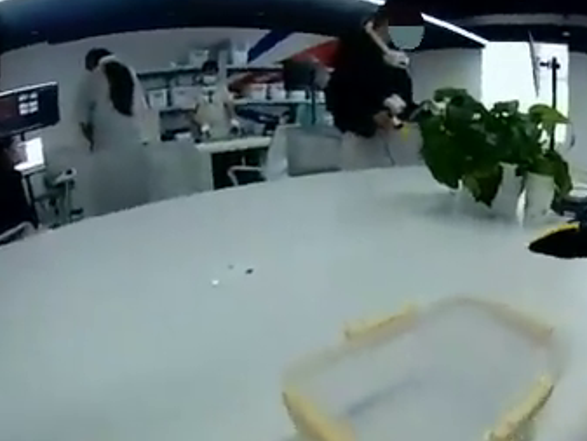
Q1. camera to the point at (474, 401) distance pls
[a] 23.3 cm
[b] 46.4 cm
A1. [a]

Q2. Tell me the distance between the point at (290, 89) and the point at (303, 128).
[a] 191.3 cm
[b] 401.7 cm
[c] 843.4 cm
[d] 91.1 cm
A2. [a]

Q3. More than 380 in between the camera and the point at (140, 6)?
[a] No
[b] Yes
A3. [a]

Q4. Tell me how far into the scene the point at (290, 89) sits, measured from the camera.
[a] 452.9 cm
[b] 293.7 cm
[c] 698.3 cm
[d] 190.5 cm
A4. [a]

